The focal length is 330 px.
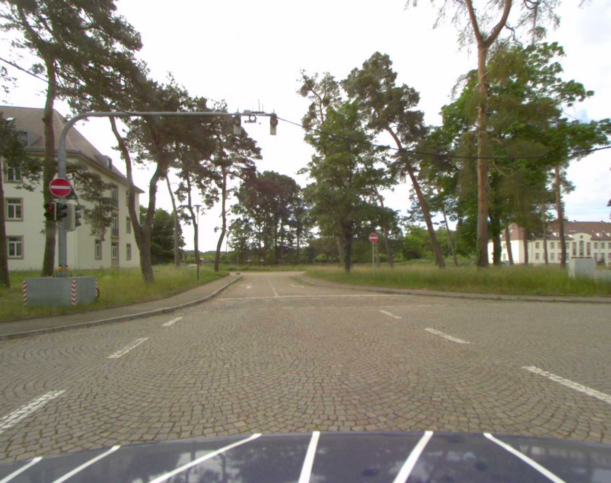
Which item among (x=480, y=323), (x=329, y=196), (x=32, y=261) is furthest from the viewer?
(x=32, y=261)

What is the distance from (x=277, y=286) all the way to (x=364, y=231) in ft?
26.8

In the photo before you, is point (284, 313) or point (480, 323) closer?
point (480, 323)

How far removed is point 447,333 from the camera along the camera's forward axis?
7.65 m

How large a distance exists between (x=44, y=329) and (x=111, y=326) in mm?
1468

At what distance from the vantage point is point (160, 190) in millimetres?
44739

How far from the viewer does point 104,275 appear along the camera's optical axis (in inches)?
954

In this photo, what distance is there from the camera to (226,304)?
14024 mm

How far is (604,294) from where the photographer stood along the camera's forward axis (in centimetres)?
1352

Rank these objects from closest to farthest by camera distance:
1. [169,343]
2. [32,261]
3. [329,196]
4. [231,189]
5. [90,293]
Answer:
1. [169,343]
2. [90,293]
3. [329,196]
4. [32,261]
5. [231,189]

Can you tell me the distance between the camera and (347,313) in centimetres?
1086

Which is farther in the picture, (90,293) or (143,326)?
(90,293)

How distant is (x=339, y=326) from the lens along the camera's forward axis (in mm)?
8446

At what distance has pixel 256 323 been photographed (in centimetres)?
884

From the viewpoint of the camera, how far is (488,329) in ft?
26.3

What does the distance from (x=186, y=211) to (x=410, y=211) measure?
4792cm

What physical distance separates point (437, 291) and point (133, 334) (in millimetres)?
14135

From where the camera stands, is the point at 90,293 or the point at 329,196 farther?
the point at 329,196

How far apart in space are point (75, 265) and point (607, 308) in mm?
38848

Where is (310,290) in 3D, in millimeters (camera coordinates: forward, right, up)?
(19645, 344, -2941)

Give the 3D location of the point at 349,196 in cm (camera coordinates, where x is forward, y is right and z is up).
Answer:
(2300, 302, 299)

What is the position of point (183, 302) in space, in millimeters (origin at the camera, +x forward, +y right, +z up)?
(13935, -5071, -2575)

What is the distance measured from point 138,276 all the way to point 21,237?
19749 mm
